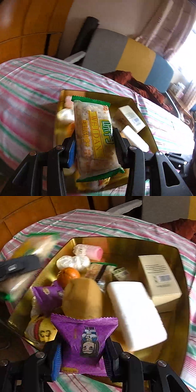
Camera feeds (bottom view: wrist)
[request] Please estimate how far the smaller purple wrapper at [46, 297] lies from the white rectangular bar at [137, 315]. (in cm) No need to be exact.
[reply] Roughly 14 cm.
[request] Please estimate how far the barcode at [159, 280] lies from the surface at [59, 263]. (in cm) No need to be exact.
[reply] About 21 cm, straight-line.
[request] How much is the distance from the surface at [40, 357] to the orange mandarin at [68, 276], in cm? No need to be exact.
[reply] That's roughly 18 cm.
[request] The brown fuzzy kiwi at [82, 297] from the surface at [74, 300], distance, in cm? No need to be exact.
[reply] The distance is about 1 cm.
[request] Which has the larger depth value, the orange mandarin at [68, 276] or the surface at [123, 356]?
[reply] The orange mandarin at [68, 276] is deeper.
[request] I want to know how far the surface at [82, 222] is from the surface at [123, 356]. (in cm) No need to be exact.
[reply] It comes to 56 cm.
[request] How far away does the barcode at [159, 280] sit from the point where this was shot, in cm? No need to be exact.
[reply] It's about 18 cm away.
